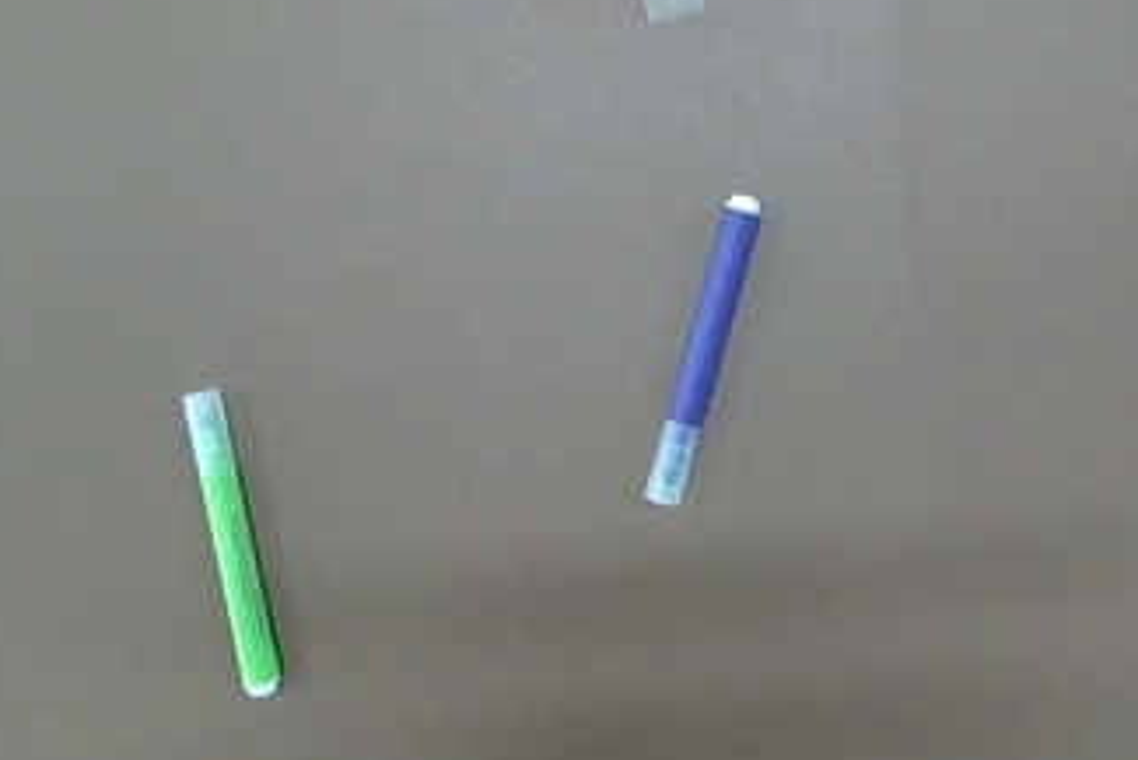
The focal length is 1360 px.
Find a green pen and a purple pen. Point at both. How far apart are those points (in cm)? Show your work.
Green pen: pixel (201, 408), depth ≈ 56.9 cm
Purple pen: pixel (740, 225), depth ≈ 55.6 cm
Offset in the image plane ≈ 23.8 cm
Depth offset = 56.9 - 55.6 = 1.3 cm
Straight-line distance = sqrt(offset in the image plane^2 + depth offset^2) = sqrt(23.8^2 + 1.3^2) = 23.8 cm
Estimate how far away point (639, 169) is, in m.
0.561
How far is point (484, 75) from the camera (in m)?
0.558
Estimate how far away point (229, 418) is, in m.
0.573
